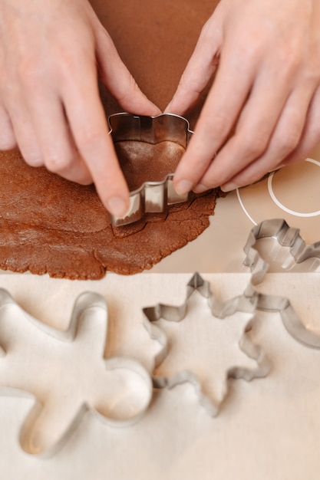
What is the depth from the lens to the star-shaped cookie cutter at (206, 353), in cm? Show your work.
Edge pixels: (208, 281), (208, 412)
Physical span parallel to the image plane ≈ 7.4 cm
Apparent span = 412 − 281 = 131 px
Focal length ≈ 920 px
Distance from the camera = focal length × physical span ÷ apparent span = 920 × 7.4 ÷ 131 = 52.0 cm
